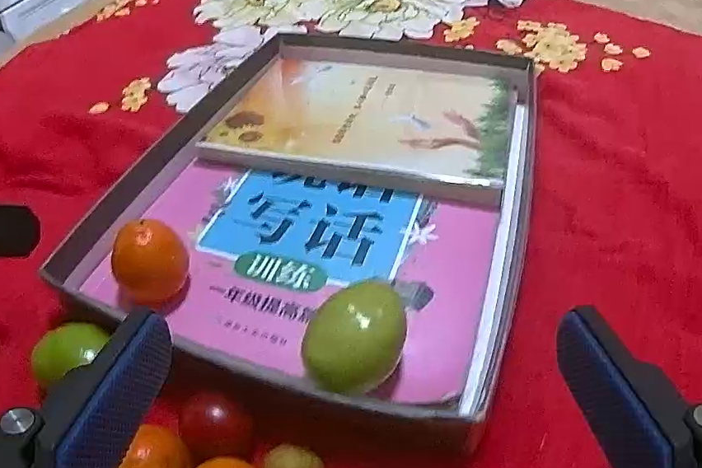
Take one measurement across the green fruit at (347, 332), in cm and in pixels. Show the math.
True span ≈ 3.9 cm
Opposite edges: (308, 323), (402, 346)
Span in pixels = √((402 − 308)² + (346 − 323)²) = 97 px
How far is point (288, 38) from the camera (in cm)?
44.2
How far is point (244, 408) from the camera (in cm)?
18.7
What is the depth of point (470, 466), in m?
0.173
